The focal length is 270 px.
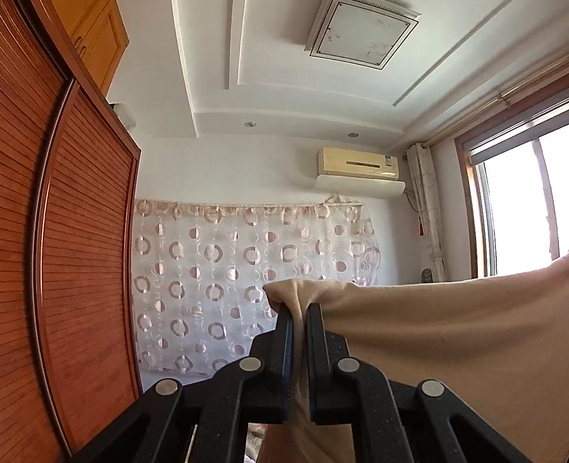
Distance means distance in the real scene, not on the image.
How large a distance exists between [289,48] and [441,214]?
74.11 inches

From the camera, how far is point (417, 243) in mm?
2507

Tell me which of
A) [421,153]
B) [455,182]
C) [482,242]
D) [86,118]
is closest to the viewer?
[86,118]

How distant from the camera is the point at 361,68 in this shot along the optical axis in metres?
1.557

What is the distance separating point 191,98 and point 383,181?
1.749 m

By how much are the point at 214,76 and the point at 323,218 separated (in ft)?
4.763

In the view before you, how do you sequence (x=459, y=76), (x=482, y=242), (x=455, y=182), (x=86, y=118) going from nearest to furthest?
1. (x=86, y=118)
2. (x=459, y=76)
3. (x=482, y=242)
4. (x=455, y=182)

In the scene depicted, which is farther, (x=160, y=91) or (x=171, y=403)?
(x=160, y=91)

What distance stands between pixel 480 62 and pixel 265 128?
6.158ft

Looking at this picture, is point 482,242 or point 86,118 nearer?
point 86,118

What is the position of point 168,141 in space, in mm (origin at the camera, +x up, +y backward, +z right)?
(827, -2236, -1064)

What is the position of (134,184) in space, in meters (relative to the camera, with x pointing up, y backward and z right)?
(0.244, -1.221, -0.766)

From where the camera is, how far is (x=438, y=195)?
7.301 feet

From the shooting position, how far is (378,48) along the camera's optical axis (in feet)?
4.052

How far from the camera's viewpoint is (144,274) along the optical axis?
6.518ft

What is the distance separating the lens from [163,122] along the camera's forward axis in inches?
78.94

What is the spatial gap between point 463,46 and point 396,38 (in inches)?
20.18

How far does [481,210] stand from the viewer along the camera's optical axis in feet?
5.996

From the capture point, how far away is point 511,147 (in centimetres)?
146.8

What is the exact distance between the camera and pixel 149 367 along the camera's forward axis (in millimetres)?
1865

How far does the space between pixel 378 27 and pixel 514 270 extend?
6.212ft

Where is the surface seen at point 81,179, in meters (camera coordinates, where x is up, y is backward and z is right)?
(0.184, -0.717, -0.687)

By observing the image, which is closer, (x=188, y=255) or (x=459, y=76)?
(x=459, y=76)
